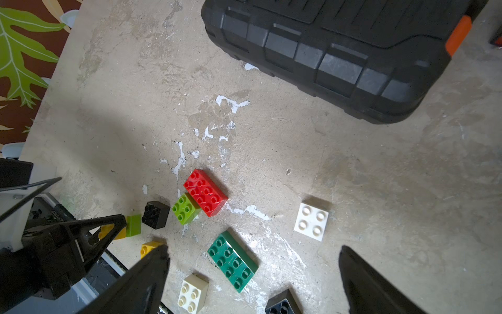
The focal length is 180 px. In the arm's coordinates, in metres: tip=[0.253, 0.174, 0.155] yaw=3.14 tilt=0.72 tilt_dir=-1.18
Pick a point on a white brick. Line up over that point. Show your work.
White brick: at (311, 222)
Going straight down, the gripper lands at: (286, 219)
Error right in the image ≈ 0.031 m
Error up in the image ≈ 0.001 m
Image right, in the arm's axes = (cos(yaw), sin(yaw)) = (cos(3.14), sin(3.14)) = (-1.000, 0.002)
Image up, in the arm's axes = (-sin(yaw), cos(yaw)) = (-0.002, -1.000)
Move = error right × image right + error up × image up = 0.031 × (-1.000, 0.002) + 0.001 × (-0.002, -1.000) = (-0.031, -0.001) m
New position = tip + move = (0.253, 0.174) + (-0.031, -0.001) = (0.222, 0.173) m
Distance to move = √((-0.031)² + (-0.001)²) = 0.031 m
Lined up before moving (within 0.02 m)? 0.031 ≥ 0.02, so no
